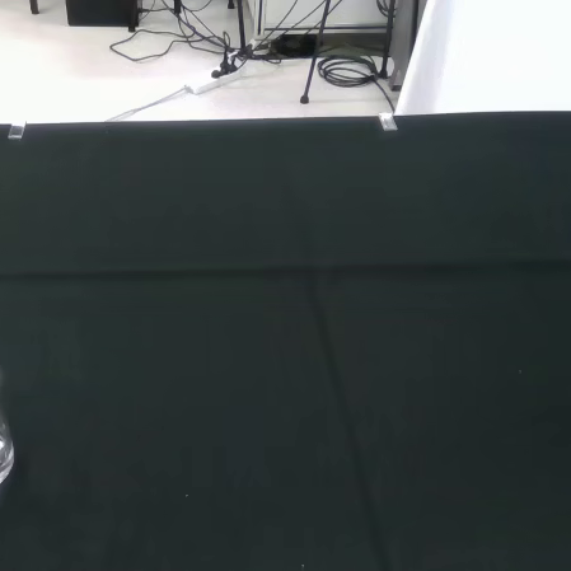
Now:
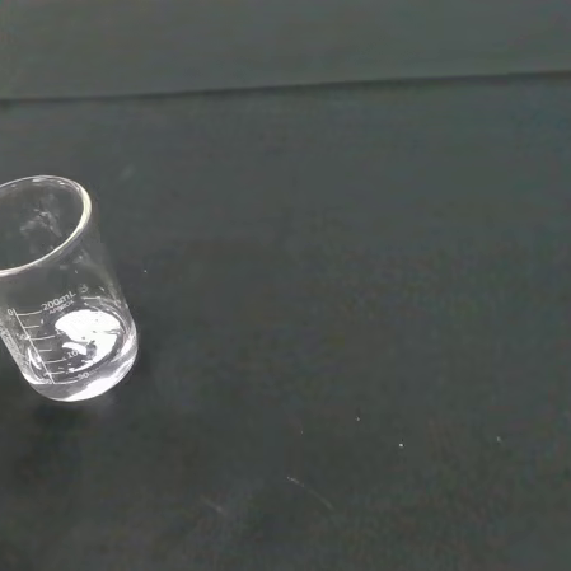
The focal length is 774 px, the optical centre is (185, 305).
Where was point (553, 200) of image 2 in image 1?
[258, 352]
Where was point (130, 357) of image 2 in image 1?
[10, 463]
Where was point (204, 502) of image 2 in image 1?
[76, 551]
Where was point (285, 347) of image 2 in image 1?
[113, 450]
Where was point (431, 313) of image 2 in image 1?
[198, 423]
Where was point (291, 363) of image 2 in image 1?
[119, 460]
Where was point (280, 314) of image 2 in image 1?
[107, 429]
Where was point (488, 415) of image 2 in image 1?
[234, 480]
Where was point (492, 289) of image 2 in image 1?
[230, 407]
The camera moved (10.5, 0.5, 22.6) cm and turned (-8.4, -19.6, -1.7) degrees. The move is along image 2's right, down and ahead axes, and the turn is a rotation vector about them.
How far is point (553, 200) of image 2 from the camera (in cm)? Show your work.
Same point in image 1: (258, 352)
Lens distortion: small
With the camera's turn undone = (258, 352) rotated by (8.4, 19.6, 1.7) degrees = (547, 243)
Parallax in y = 243 - 200 = 43 px
Pixels from centre = 243 - 305 = -62 px
Depth = (focal length * move down - pixels from centre * move ahead) / parallax = (774 * 0.5 - (-62) * 22.6) / 43 = (387 - (-1401.2)) / 43 = 1788.2 / 43 = 41.6 cm
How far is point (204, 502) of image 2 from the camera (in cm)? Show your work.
Same point in image 1: (76, 551)
Lens distortion: small
With the camera's turn undone = (76, 551) rotated by (8.4, 19.6, 1.7) degrees = (338, 432)
Parallax in x = 338 - 204 = 134 px
Pixels from centre = 338 - 185 = 153 px
Depth = (focal length * move right - pixels from centre * move ahead) / parallax = (774 * 10.5 - 153 * 22.6) / 134 = (8127 - 3457.8) / 134 = 4669.2 / 134 = 34.8 cm
